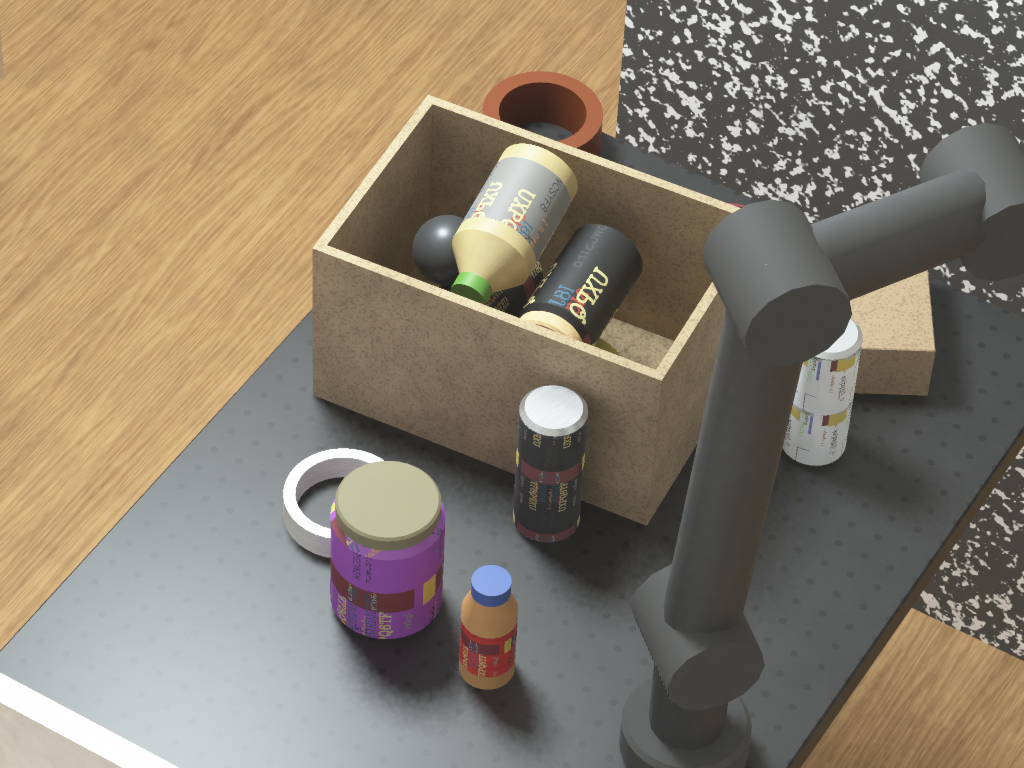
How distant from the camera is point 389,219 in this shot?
2942 mm

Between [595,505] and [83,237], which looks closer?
[595,505]

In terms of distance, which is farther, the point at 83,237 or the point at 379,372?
the point at 83,237

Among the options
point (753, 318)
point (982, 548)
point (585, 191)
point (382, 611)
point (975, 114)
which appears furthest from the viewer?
point (982, 548)

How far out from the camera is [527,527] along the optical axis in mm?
2838

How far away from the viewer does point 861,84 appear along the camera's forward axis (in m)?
3.302

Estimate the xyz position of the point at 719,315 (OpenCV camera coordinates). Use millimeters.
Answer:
(163, -54, 2840)

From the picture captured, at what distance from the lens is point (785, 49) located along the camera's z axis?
3.326m

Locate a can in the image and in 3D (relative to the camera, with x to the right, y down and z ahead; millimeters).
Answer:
(550,463), at (30, 61, 2775)

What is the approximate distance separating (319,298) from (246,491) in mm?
165

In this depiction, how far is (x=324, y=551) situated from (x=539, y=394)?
0.703 feet

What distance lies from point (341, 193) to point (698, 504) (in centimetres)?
169.4

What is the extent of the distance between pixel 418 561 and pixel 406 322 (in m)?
0.217

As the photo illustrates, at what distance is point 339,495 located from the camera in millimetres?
2716

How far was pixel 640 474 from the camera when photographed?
2.826m

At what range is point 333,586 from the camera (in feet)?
9.079

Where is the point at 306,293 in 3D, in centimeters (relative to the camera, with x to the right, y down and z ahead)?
(-22.9, -10.1, 401.7)

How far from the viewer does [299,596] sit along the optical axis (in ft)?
9.197
